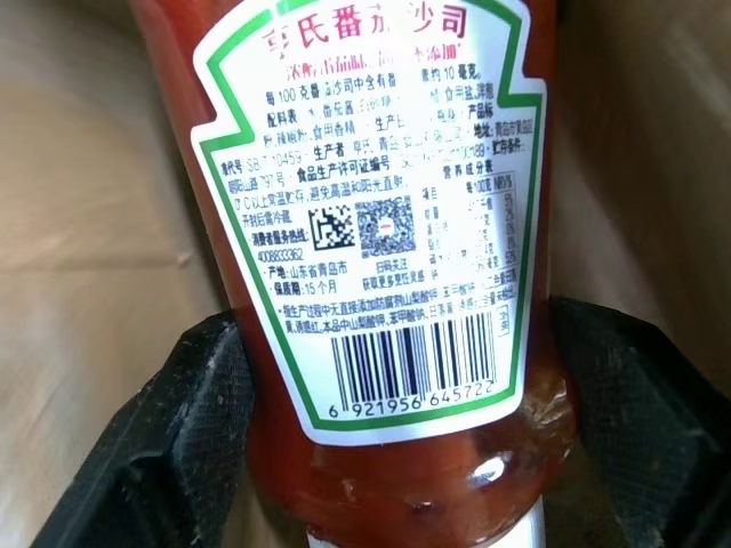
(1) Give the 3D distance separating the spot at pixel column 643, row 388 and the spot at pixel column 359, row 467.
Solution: 4.7 centimetres
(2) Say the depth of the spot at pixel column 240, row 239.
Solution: 7.1 centimetres
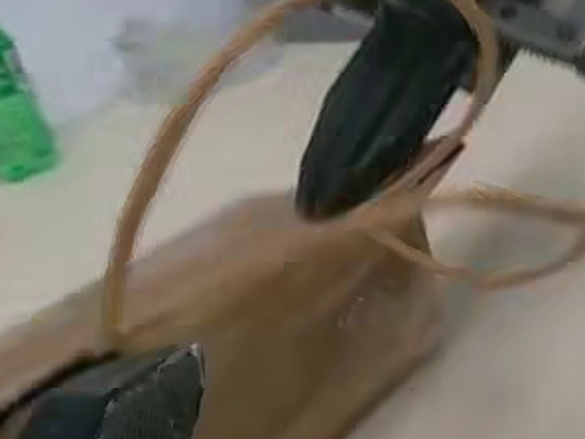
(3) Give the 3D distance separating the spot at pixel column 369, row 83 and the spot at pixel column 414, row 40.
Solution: 1.9 centimetres
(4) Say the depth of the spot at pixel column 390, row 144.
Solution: 24.3 centimetres
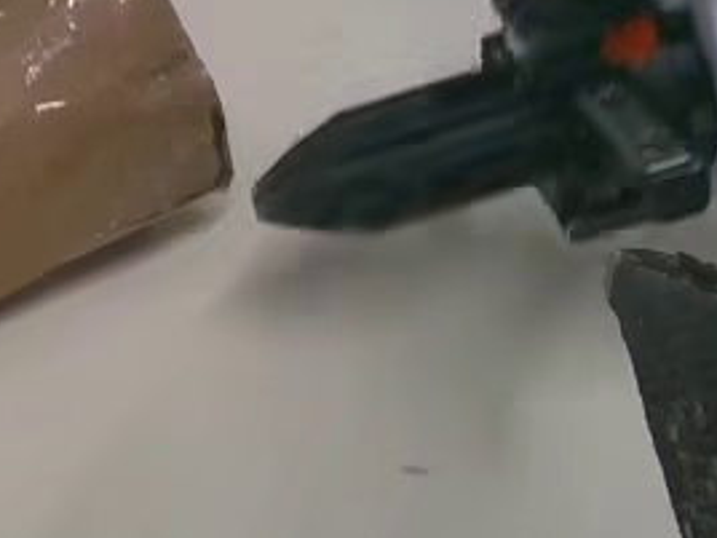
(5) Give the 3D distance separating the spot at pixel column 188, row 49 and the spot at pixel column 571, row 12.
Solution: 11.0 centimetres
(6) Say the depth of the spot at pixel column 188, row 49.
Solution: 30.2 centimetres
